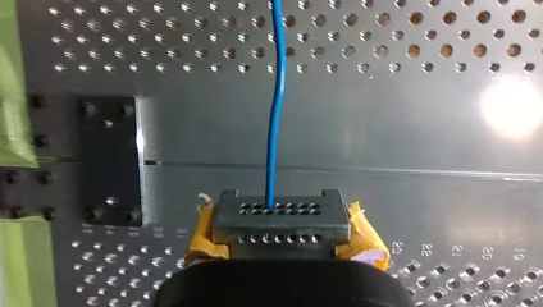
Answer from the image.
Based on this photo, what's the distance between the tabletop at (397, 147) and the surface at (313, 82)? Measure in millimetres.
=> ~72 millimetres
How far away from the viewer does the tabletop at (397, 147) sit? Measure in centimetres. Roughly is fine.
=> Estimated at 26 centimetres.
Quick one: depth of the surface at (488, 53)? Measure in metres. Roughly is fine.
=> It's about 0.24 metres away.
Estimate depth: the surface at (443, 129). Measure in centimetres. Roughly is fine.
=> Roughly 25 centimetres from the viewpoint.
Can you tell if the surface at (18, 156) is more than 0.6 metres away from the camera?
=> No
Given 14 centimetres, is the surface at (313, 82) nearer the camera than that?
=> No
